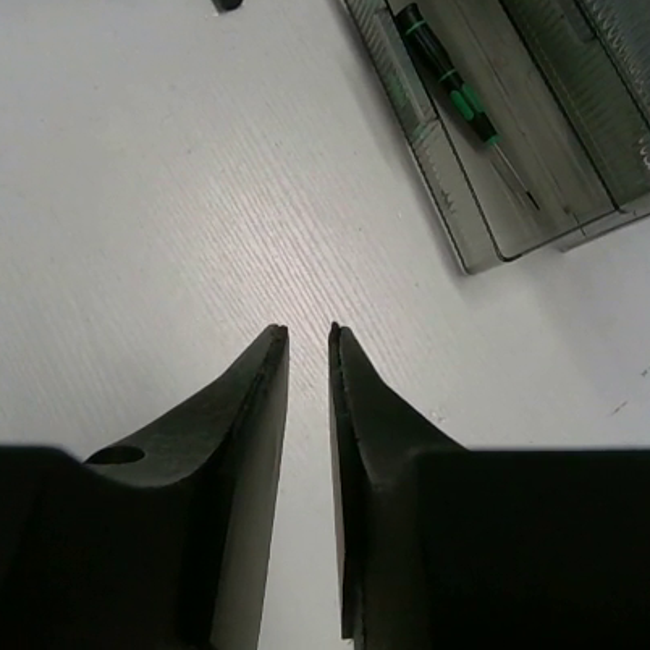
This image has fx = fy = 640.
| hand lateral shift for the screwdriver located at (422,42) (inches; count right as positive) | 2.3 |
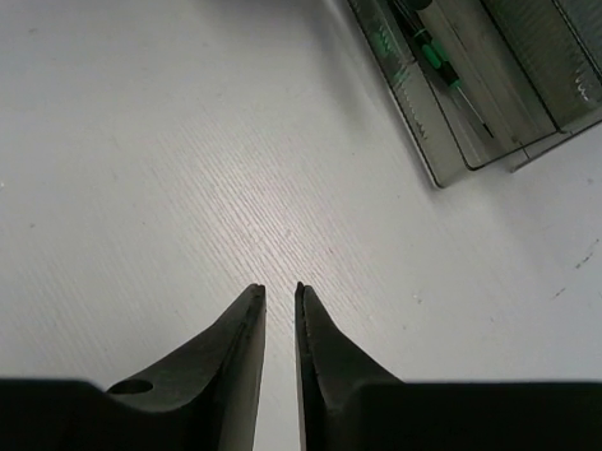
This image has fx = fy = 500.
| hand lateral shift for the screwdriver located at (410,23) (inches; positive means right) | 3.4 |
